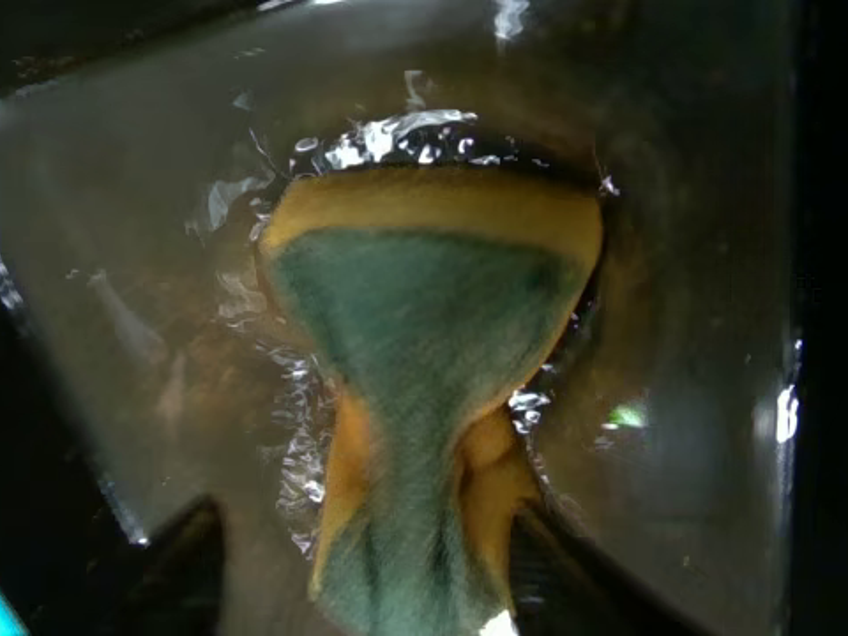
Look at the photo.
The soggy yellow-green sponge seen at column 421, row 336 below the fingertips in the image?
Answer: no
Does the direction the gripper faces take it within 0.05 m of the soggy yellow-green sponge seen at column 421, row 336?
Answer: yes
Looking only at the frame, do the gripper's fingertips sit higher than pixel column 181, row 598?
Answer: yes
